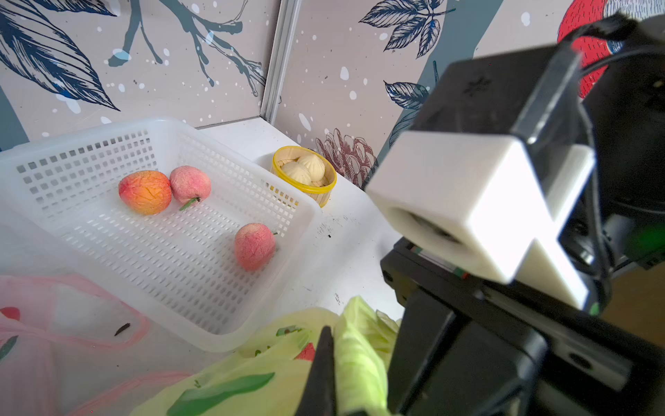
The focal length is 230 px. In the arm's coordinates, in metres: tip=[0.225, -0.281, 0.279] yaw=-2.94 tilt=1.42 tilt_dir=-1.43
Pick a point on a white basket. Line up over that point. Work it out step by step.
White basket: pixel (162, 259)
Spot straight below the gripper: (331, 335)
Gap right in the picture: about -0.174 m
Gap up in the picture: about 0.188 m
Picture right, in the arm's axes = (cos(yaw), sin(yaw)) = (cos(-2.94), sin(-2.94)) = (-0.980, -0.200)
Picture up, in the arm's axes = (-sin(yaw), cos(yaw)) = (0.200, -0.980)
Move = gap right * picture right + gap up * picture up = -0.174 * (-0.980, -0.200) + 0.188 * (0.200, -0.980) = (0.208, -0.149) m
Goal = tip + move = (0.225, -0.281) + (0.208, -0.149) = (0.433, -0.430) m
Length of the move = sqrt(0.208^2 + (-0.149)^2) = 0.256 m
Lined up before the move (within 0.02 m)? 0.256 >= 0.02, so no
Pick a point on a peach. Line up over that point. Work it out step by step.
Peach: pixel (144, 188)
Spot straight below the gripper: (331, 335)
Gap right in the picture: about -0.231 m
Gap up in the picture: about 0.250 m
Picture right, in the arm's axes = (cos(yaw), sin(yaw)) = (cos(-2.94), sin(-2.94)) = (-0.980, -0.200)
Picture up, in the arm's axes = (-sin(yaw), cos(yaw)) = (0.200, -0.980)
Move = gap right * picture right + gap up * picture up = -0.231 * (-0.980, -0.200) + 0.250 * (0.200, -0.980) = (0.276, -0.199) m
Goal = tip + move = (0.225, -0.281) + (0.276, -0.199) = (0.501, -0.480) m
Length of the move = sqrt(0.276^2 + (-0.199)^2) = 0.340 m
Lined up before the move (within 0.02 m)? 0.340 >= 0.02, so no
